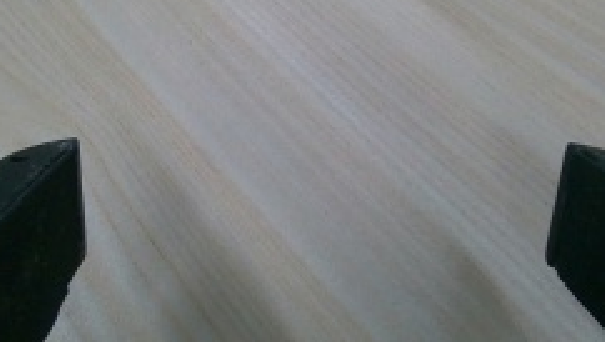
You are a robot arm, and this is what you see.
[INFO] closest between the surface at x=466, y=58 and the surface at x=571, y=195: the surface at x=571, y=195
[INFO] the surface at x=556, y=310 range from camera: 12.0 centimeters
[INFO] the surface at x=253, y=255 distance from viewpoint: 12.4 centimeters
